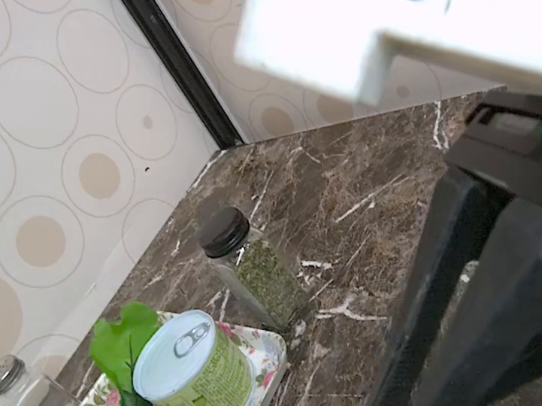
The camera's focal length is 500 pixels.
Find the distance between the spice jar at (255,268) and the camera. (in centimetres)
41.8 centimetres
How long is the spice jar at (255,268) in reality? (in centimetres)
11.0 centimetres
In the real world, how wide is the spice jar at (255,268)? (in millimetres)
50 millimetres
